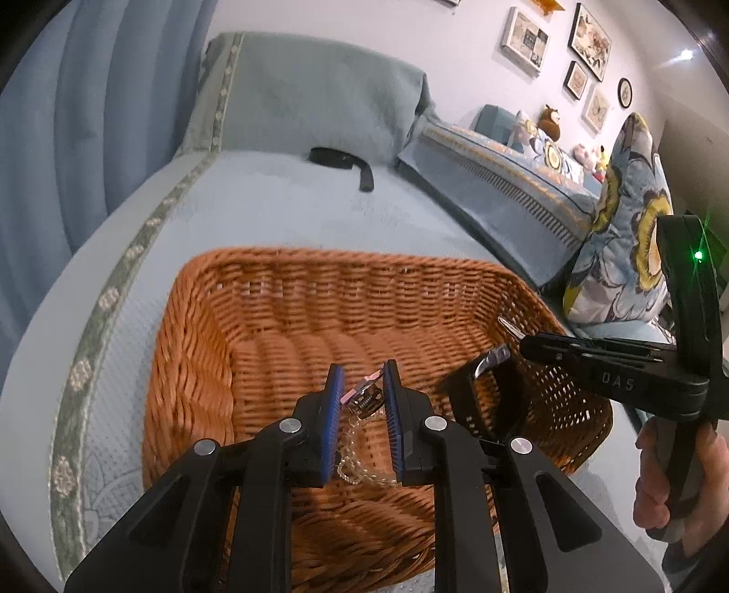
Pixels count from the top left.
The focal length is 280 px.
Query: Please compare the spot at pixel [496, 214] and the grey-green pillow near [319, 91] and say which is nearer to the camera. Answer in a sentence.
Result: The spot at pixel [496, 214] is closer.
Query: Distance from camera: which is greater, the spot at pixel [430, 456] or the spot at pixel [244, 408]? Answer in a sentence.
Result: The spot at pixel [244, 408] is more distant.
Query: Out of the spot at pixel [326, 396] and the spot at pixel [546, 416], which one is the farther away? Answer in a sentence.
Result: The spot at pixel [546, 416] is more distant.
Query: Compute the depth of the spot at pixel [201, 262] in camera coordinates. Tell me briefly.
Result: 153 millimetres, roughly.
